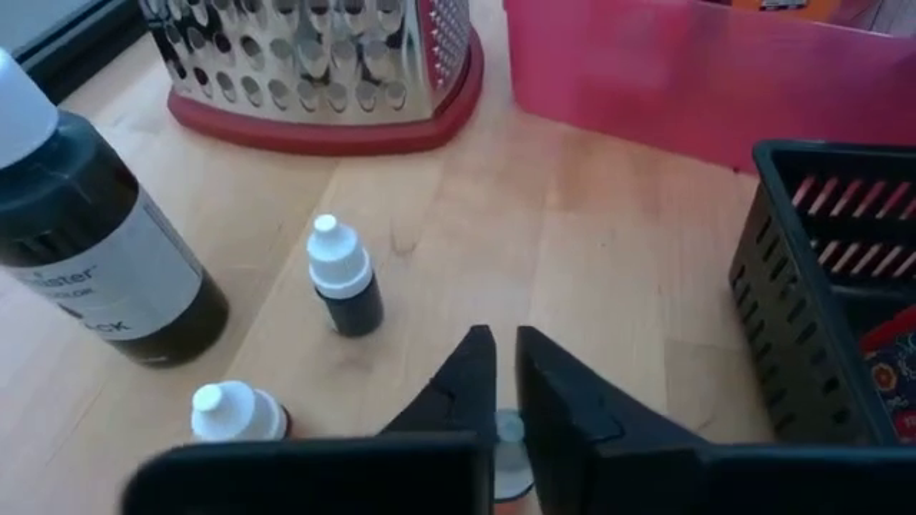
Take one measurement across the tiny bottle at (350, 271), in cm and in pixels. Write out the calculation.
True size ≈ 1.7 cm
Edges: (316, 286), (371, 263)
Apparent size = √((371 - 316)² + (286 - 263)²) = 60 px
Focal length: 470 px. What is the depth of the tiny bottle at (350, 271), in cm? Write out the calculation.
Distance from the camera = focal length · true size / apparent size = 470 · 1.7 / 60 = 13.3 cm
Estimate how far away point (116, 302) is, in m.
0.121
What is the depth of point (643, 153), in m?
0.209
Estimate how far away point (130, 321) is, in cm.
12.7
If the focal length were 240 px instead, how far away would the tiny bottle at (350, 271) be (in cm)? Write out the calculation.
Distance from the camera = focal length · true size / apparent size = 240 · 1.7 / 60 = 6.8 cm
